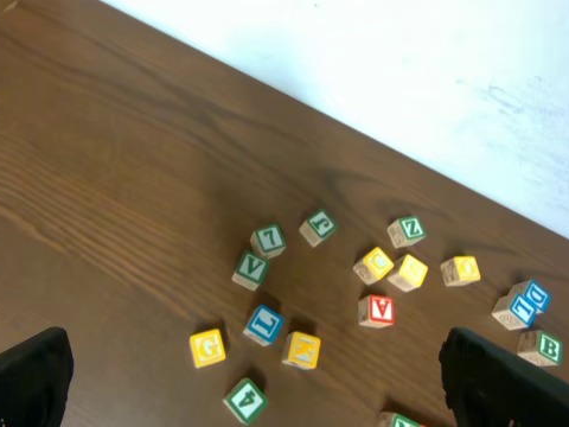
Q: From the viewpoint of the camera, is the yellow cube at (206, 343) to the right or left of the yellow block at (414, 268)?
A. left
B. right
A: A. left
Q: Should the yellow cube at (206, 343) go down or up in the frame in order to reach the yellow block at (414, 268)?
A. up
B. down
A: A. up
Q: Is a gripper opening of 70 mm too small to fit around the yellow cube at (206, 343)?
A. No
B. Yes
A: A. No
